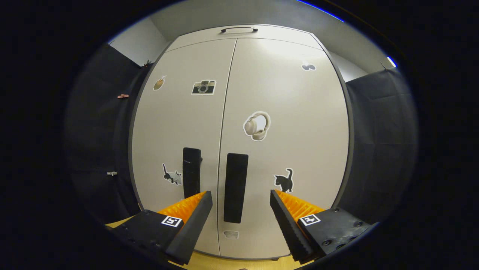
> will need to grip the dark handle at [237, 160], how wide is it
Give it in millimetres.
31
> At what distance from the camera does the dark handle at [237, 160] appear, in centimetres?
16.7
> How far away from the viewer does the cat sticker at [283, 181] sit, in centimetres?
18.4
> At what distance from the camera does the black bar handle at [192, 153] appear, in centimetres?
16.7
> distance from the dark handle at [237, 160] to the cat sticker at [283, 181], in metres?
0.093
